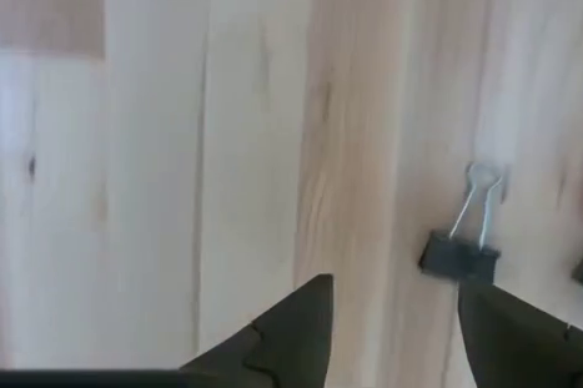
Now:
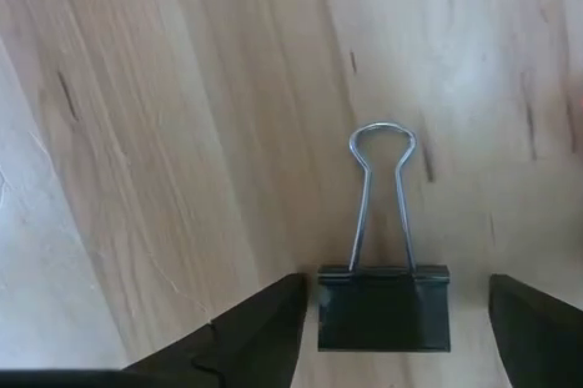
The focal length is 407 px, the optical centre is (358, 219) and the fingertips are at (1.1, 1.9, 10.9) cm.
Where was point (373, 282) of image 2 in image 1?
[458, 245]
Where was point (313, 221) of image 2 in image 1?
[435, 205]
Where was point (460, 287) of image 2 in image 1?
[502, 264]
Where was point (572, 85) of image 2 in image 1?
out of view
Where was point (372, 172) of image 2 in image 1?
[475, 189]
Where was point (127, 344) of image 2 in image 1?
[297, 250]
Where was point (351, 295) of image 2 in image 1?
[449, 245]
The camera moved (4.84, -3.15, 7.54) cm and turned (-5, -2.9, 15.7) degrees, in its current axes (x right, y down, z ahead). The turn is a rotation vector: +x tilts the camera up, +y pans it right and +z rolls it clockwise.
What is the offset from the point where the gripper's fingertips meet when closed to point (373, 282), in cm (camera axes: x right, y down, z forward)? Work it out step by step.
In image 1: (458, 245)
Lens distortion: small
Without the rotation = (458, 245) rotated by (5, 2.9, -15.7) degrees = (479, 179)
Disparity in x = 479 − 373 = 106 px
Pixels from centre = 479 − 358 = 121 px
Depth = (focal length × move right − pixels from centre × move ahead) ÷ disparity = (407 × 4.84 − 121 × 7.54) ÷ 106 = (1969.88 − 912.34) ÷ 106 = 1057.54 ÷ 106 = 10.0 cm
Right of the camera = (x − centre x) × depth ÷ focal length = (373 − 358) × 10.0 ÷ 407 = 0.4 cm
Down from the camera = (y − centre y) × depth ÷ focal length = (282 − 219) × 10.0 ÷ 407 = 1.5 cm
Offset = (right, down, depth) − fingertips = (0.4, 1.5, 10.0) − (1.1, 1.9, 10.9) = (-0.7, -0.4, -0.9) cm
Between the fingers? yes
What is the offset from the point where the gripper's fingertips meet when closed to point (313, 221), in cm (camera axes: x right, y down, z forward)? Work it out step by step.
In image 1: (435, 205)
Lens distortion: small
Without the rotation = (435, 205) rotated by (5, 2.9, -15.7) degrees = (445, 146)
Disparity in x = 445 − 313 = 132 px
Pixels from centre = 445 − 358 = 87 px
Depth = (focal length × move right − pixels from centre × move ahead) ÷ disparity = (407 × 4.84 − 87 × 7.54) ÷ 132 = (1969.88 − 655.98) ÷ 132 = 1313.9 ÷ 132 = 10.0 cm
Right of the camera = (x − centre x) × depth ÷ focal length = (313 − 358) × 10.0 ÷ 407 = -1.1 cm
Down from the camera = (y − centre y) × depth ÷ focal length = (221 − 219) × 10.0 ÷ 407 = 0.0 cm
Offset = (right, down, depth) − fingertips = (-1.1, 0.0, 10.0) − (1.1, 1.9, 10.9) = (-2.2, -1.9, -0.9) cm
Between the fingers? no
